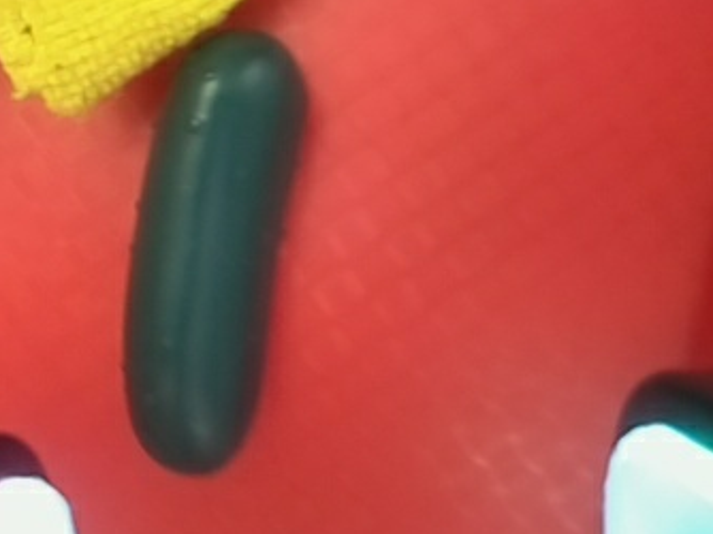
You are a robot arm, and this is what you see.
Centring the plastic pickle horizontally in the frame: does it need to travel right or left?
right
Do you think the plastic pickle is narrow enough for the gripper fingers if they open to 0.01 metres? Yes or no?
no
